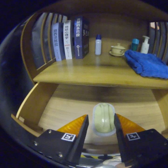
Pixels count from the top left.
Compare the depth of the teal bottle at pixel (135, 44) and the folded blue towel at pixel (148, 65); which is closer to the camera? the folded blue towel
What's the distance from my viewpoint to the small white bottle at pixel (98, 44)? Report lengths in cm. 33.5 cm
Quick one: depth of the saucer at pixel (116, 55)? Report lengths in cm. 34.0 cm
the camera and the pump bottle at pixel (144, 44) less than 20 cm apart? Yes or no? no
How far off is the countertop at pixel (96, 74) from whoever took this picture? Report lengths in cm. 22.3 cm
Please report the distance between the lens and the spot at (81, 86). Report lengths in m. 0.363 m
